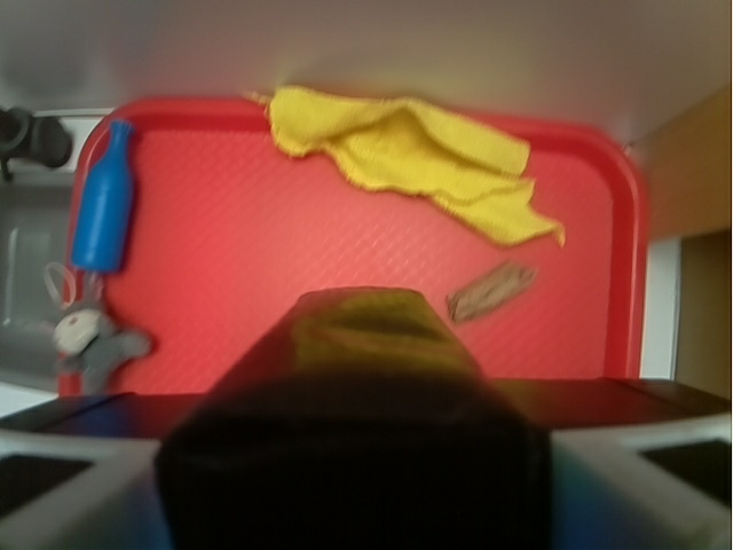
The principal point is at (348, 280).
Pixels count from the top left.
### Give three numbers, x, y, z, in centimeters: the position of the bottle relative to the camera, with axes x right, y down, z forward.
(-16.8, -4.1, 25.1)

